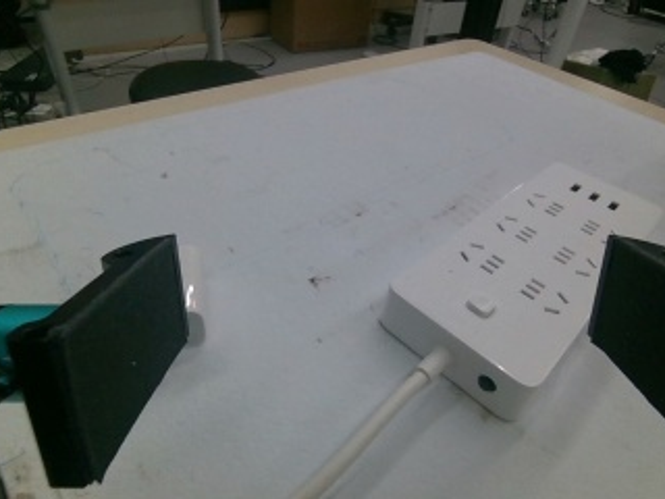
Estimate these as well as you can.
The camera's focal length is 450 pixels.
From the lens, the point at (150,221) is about 30.2 cm away.
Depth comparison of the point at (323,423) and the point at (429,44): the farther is the point at (429,44).
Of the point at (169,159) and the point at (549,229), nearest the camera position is the point at (549,229).
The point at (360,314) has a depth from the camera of 25.5 cm.
